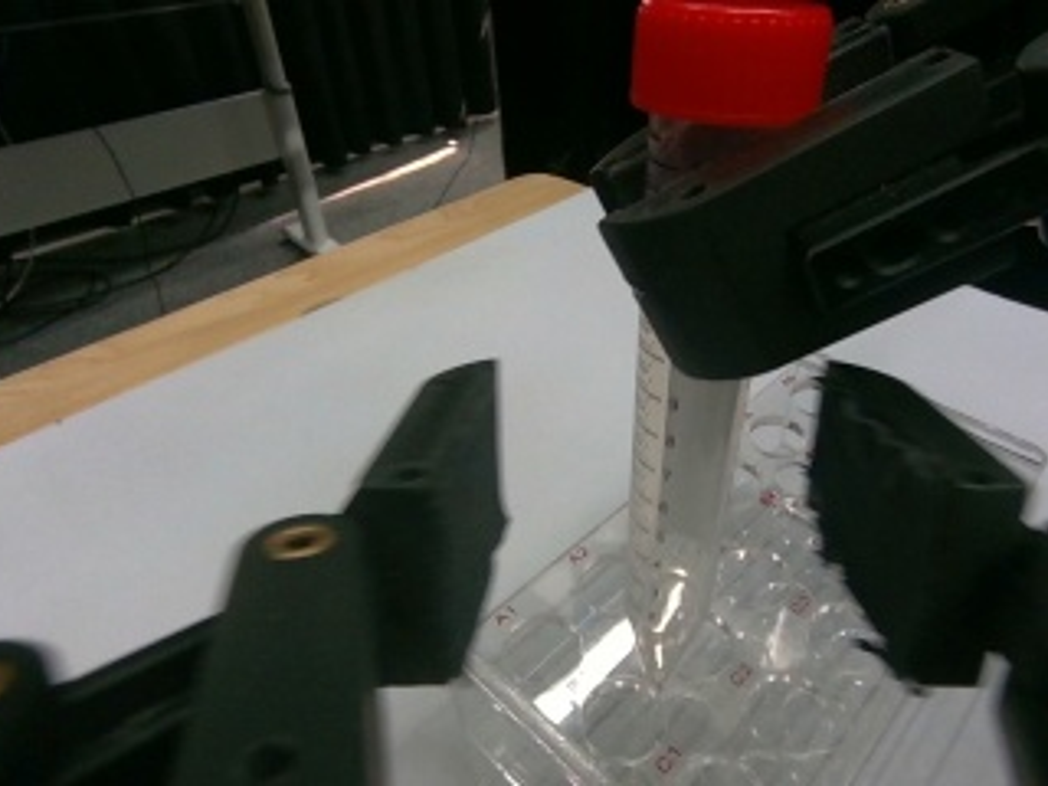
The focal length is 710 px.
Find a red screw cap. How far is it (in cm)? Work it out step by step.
Position in the image: (728, 60)
Edge pixels: (633, 63), (826, 63)
Apparent span = 826 - 633 = 193 px
Physical span ≈ 2.0 cm
Distance = focal length * physical span / apparent span = 710 * 2.0 / 193 = 7.4 cm
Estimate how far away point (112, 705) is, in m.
0.06
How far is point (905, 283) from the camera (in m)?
0.08
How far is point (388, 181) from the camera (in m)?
2.15
